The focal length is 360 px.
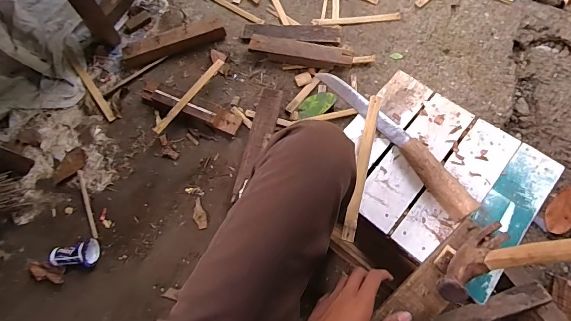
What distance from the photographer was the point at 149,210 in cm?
100.0

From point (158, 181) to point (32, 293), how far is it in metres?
0.408

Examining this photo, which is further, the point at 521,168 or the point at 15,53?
the point at 15,53

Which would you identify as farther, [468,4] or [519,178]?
[468,4]

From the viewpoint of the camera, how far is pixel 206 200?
39.93 inches

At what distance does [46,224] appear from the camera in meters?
0.989

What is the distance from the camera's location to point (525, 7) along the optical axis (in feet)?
3.824

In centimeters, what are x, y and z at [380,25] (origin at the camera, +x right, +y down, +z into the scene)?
(30.5, -43.4, 113.6)

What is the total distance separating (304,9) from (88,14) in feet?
2.128

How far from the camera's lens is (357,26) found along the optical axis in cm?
114.0

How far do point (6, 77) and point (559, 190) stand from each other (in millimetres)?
1628

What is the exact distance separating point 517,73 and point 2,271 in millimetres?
1547

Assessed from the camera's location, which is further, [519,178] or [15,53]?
[15,53]

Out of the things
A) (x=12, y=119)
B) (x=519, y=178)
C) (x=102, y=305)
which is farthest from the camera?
(x=12, y=119)

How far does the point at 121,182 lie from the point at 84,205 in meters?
0.113

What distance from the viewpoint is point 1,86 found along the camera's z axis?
1.068m

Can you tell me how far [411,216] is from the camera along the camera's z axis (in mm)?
598

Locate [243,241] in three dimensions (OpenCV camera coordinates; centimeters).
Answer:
(-5.3, 10.1, 45.2)

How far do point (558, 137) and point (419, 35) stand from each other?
50.5cm

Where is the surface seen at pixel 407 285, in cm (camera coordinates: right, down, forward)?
(17.7, 18.1, 52.2)

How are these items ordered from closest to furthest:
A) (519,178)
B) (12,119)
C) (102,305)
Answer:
1. (519,178)
2. (102,305)
3. (12,119)

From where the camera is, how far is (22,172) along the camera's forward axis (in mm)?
1015

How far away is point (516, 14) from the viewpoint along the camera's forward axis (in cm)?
115.6
